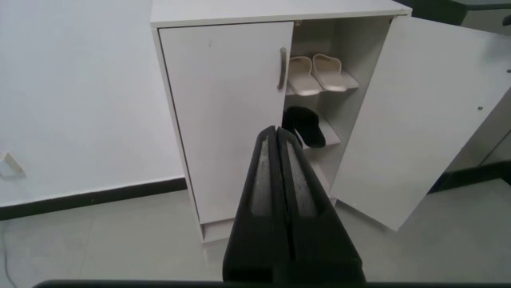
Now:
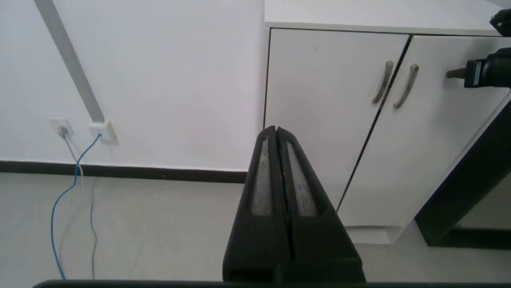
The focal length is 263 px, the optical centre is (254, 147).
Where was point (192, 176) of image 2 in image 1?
[125, 194]
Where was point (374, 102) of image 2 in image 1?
[278, 89]
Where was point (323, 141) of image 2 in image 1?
[242, 133]
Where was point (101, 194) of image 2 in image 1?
[16, 237]
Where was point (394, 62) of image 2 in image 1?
[287, 49]
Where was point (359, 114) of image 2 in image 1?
[269, 102]
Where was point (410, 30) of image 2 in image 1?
[294, 17]
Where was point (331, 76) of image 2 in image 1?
[233, 69]
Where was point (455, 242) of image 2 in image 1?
hidden
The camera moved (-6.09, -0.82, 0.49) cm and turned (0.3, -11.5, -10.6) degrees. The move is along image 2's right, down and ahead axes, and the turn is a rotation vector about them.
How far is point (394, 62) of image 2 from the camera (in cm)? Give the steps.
Match in image 1: (287, 49)
Lens distortion: small
Corrected for the turn = (287, 49) rotated by (-0.3, 11.5, 10.6) degrees = (361, 58)
Shift in x = 361 − 394 = -33 px
Pixels from centre = 361 − 254 = 107 px
Depth = (focal length × move right − pixels from centre × move ahead) / shift = (263 × (-6.09) − 107 × 0.49) / (-33) = (-1601.67 − 52.43) / (-33) = -1654.1 / (-33) = 50.1 cm
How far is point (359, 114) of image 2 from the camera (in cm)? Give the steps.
Match in image 1: (269, 102)
Lens distortion: small
Corrected for the turn = (269, 102) rotated by (-0.3, 11.5, 10.6) degrees = (331, 110)
Shift in x = 331 − 359 = -28 px
Pixels from centre = 331 − 254 = 77 px
Depth = (focal length × move right − pixels from centre × move ahead) / shift = (263 × (-6.09) − 77 × 0.49) / (-28) = (-1601.67 − 37.73) / (-28) = -1639.4 / (-28) = 58.6 cm
